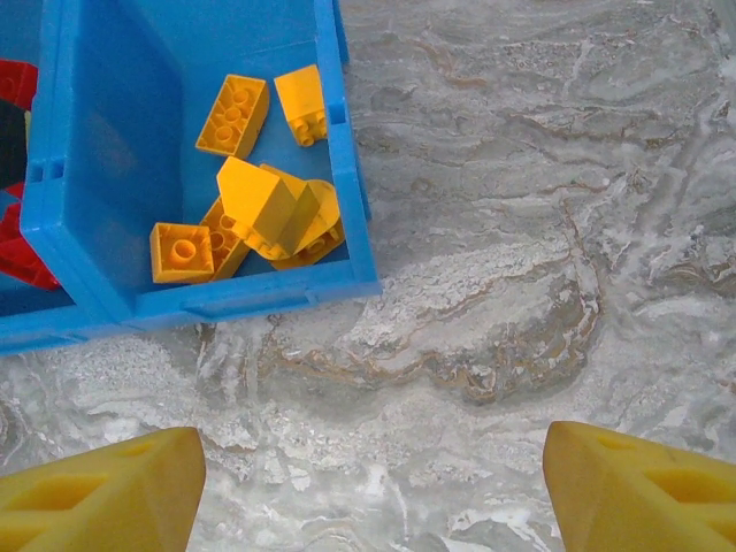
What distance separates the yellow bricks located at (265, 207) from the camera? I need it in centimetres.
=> About 22.4 centimetres.
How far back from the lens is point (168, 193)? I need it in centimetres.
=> The depth is 31.7 centimetres.
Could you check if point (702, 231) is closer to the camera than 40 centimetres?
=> yes
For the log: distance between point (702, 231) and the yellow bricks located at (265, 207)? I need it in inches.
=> About 10.7 inches apart.
